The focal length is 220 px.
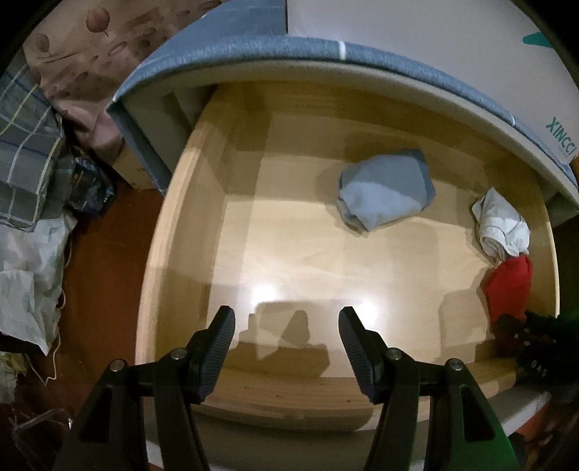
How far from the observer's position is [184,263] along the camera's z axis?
13.6 cm

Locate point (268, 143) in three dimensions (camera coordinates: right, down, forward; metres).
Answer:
(-0.018, -0.113, 0.221)

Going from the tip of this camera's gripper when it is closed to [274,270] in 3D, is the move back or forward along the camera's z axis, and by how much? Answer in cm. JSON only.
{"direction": "forward", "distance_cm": 5.5}

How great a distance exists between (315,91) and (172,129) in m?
0.154

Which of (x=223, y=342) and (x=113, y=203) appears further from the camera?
(x=113, y=203)

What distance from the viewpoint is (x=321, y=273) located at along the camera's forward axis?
0.184 metres

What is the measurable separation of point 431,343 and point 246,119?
31.2 centimetres

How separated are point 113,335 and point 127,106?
2.101 feet

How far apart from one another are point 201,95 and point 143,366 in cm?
19.7

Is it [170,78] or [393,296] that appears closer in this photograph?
[170,78]

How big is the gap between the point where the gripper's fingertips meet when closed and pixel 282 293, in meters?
0.050

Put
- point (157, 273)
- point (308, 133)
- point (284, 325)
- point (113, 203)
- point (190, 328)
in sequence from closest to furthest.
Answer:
point (157, 273)
point (190, 328)
point (284, 325)
point (308, 133)
point (113, 203)

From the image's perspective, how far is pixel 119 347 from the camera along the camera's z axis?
17.87 inches

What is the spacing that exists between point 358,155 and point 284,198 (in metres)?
0.098

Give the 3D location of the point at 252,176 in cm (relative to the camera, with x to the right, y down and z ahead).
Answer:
(-3.3, -7.1, 20.9)

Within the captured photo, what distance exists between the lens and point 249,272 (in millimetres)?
185

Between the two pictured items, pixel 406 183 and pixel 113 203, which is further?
pixel 113 203

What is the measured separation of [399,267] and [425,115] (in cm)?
18.4

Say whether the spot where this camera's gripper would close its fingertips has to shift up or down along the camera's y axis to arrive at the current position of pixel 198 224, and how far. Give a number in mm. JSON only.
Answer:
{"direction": "up", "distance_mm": 52}

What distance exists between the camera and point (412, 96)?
78 millimetres

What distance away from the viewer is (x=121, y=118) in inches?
3.71

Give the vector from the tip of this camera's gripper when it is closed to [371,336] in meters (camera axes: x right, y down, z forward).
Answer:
(0.038, 0.003, -0.044)

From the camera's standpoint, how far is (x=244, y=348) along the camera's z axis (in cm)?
16.8

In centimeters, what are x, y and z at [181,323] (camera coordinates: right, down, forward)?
(-7.1, 5.1, 13.4)

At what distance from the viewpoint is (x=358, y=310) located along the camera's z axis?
0.575ft

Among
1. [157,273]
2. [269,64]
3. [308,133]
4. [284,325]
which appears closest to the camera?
[269,64]

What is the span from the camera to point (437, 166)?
8.43 inches
